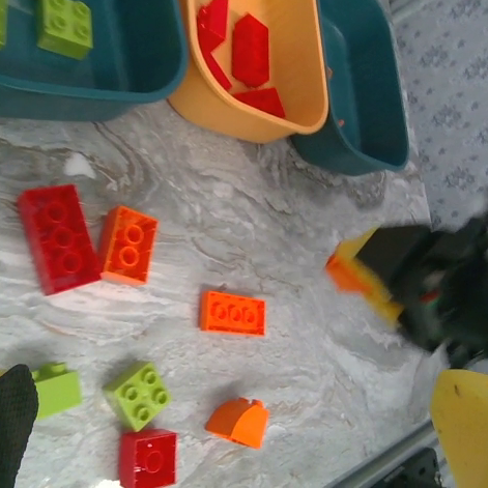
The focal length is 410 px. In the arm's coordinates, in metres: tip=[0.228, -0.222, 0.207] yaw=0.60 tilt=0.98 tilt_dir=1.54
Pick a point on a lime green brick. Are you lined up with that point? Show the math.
Lime green brick: pixel (139, 395)
Where the gripper would land if lowered straight down: (8, 373)
Gap right in the image ≈ 0.073 m
Gap up in the image ≈ -0.014 m
Image right, in the arm's axes = (cos(yaw), sin(yaw)) = (cos(0.60), sin(0.60)) = (0.825, 0.565)
Image up, in the arm's axes = (-sin(yaw), cos(yaw)) = (-0.565, 0.825)
Move = gap right × image right + gap up × image up = 0.073 × (0.825, 0.565) + (-0.014) × (-0.565, 0.825) = (0.068, 0.030) m
Goal = tip + move = (0.228, -0.222) + (0.068, 0.030) = (0.296, -0.192) m
Length of the move = √(0.068² + 0.030²) = 0.074 m
Lined up (within 0.02 m)? 0.074 ≥ 0.02, so no
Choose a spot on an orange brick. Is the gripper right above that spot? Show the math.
Orange brick: pixel (130, 231)
Where the gripper would land if lowered straight down: (8, 373)
Gap right in the image ≈ 0.059 m
Gap up in the image ≈ 0.094 m
Image right, in the arm's axes = (cos(yaw), sin(yaw)) = (cos(0.60), sin(0.60)) = (0.825, 0.565)
Image up, in the arm's axes = (-sin(yaw), cos(yaw)) = (-0.565, 0.825)
Move = gap right × image right + gap up × image up = 0.059 × (0.825, 0.565) + 0.094 × (-0.565, 0.825) = (-0.004, 0.111) m
Goal = tip + move = (0.228, -0.222) + (-0.004, 0.111) = (0.224, -0.111) m
Length of the move = √((-0.004)² + 0.111²) = 0.111 m
Lined up (within 0.02 m)? 0.111 ≥ 0.02, so no
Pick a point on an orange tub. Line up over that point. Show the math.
Orange tub: pixel (288, 11)
Where the gripper would land if lowered straight down: (8, 373)
Gap right in the image ≈ 0.207 m
Gap up in the image ≈ 0.363 m
Image right, in the arm's axes = (cos(yaw), sin(yaw)) = (cos(0.60), sin(0.60)) = (0.825, 0.565)
Image up, in the arm's axes = (-sin(yaw), cos(yaw)) = (-0.565, 0.825)
Move = gap right × image right + gap up × image up = 0.207 × (0.825, 0.565) + 0.363 × (-0.565, 0.825) = (-0.034, 0.416) m
Goal = tip + move = (0.228, -0.222) + (-0.034, 0.416) = (0.194, 0.194) m
Length of the move = √((-0.034)² + 0.416²) = 0.417 m
Lined up already (within 0.02 m)? 0.417 ≥ 0.02, so no
